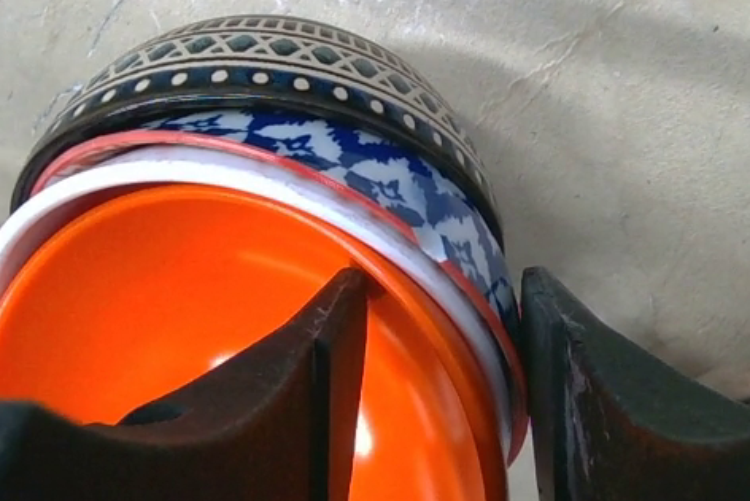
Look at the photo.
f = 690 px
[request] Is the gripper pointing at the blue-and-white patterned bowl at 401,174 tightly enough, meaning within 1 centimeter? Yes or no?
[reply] no
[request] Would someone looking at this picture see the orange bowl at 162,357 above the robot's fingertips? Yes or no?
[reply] no
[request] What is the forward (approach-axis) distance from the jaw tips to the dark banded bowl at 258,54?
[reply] approximately 2.5 centimeters
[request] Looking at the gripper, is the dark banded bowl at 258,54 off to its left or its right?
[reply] left
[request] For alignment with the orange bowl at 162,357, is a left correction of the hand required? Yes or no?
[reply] yes
